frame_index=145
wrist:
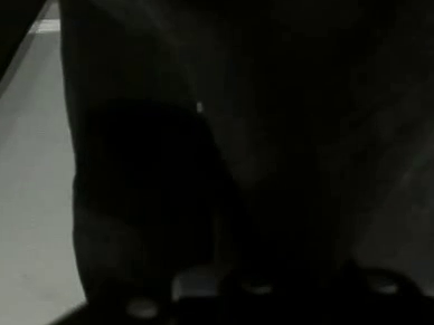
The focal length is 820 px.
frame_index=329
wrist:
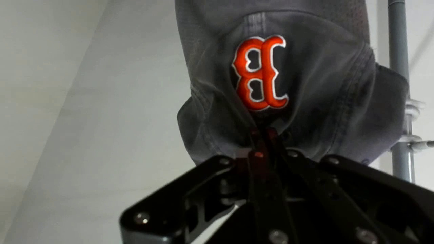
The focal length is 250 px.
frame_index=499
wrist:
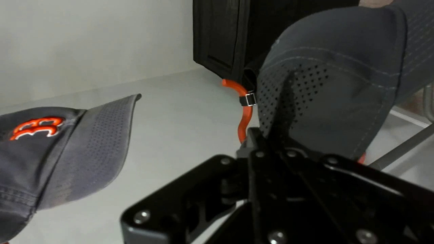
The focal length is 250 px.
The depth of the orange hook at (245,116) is 46 centimeters.
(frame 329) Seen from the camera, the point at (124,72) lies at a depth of 103 centimeters.
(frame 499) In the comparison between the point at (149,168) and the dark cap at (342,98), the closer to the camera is the dark cap at (342,98).
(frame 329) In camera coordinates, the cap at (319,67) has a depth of 17 centimeters.
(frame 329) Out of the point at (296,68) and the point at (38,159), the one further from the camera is the point at (38,159).
